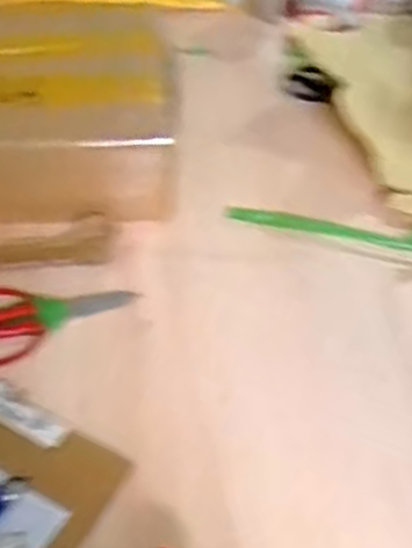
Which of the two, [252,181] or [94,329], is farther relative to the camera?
[252,181]

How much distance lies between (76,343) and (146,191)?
0.639 ft

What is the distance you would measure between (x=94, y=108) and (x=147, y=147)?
68mm

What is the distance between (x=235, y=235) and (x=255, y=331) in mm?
133

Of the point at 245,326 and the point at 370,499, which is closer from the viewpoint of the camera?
the point at 370,499

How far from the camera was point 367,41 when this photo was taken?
1.126 m

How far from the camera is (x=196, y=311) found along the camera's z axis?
0.786 m

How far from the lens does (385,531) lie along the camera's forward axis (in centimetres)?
64.6

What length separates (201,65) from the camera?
1.139 m

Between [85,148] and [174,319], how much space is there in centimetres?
19.5

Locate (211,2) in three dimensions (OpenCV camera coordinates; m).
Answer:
(0.006, -0.370, 1.196)

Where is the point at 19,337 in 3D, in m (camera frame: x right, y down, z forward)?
(-0.175, 0.060, 0.764)

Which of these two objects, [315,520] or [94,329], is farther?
[94,329]

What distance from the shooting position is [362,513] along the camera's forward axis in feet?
2.143

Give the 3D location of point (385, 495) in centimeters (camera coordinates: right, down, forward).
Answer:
(14.8, 18.3, 66.7)

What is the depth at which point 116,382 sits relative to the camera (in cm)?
73.3

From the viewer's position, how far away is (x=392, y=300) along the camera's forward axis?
0.827 meters

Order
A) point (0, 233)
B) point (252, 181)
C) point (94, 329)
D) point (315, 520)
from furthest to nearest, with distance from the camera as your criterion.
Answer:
point (252, 181)
point (0, 233)
point (94, 329)
point (315, 520)

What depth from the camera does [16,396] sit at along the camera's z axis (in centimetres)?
71.1

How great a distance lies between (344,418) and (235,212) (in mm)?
299

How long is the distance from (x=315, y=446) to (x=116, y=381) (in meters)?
0.185

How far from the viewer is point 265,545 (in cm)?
63.2

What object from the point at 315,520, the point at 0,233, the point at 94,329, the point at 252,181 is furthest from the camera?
the point at 252,181
